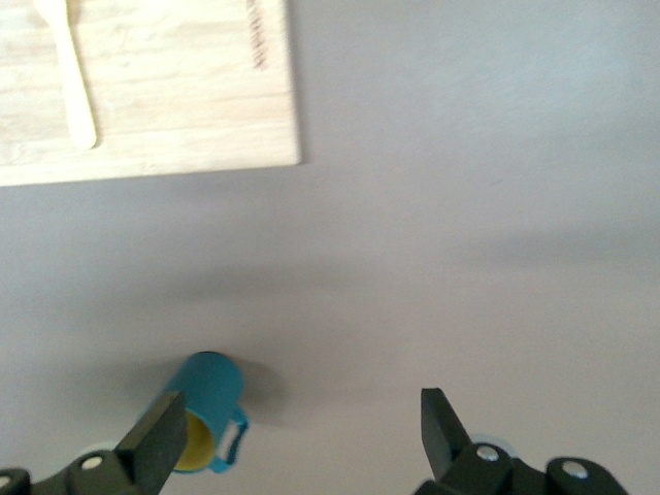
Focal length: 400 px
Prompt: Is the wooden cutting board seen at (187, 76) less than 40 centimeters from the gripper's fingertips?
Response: Yep

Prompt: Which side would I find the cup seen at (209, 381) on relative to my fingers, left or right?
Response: Left

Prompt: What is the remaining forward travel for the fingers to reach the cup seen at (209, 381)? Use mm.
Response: Around 229 millimeters

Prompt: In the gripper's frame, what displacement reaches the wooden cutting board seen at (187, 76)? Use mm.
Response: Left by 114 millimeters, then up by 188 millimeters, then forward by 206 millimeters

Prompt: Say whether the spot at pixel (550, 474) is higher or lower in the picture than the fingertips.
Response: Lower

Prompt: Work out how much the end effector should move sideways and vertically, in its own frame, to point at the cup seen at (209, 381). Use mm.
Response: Left by 111 millimeters, then down by 101 millimeters

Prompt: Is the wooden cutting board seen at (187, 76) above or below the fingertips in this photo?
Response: Above

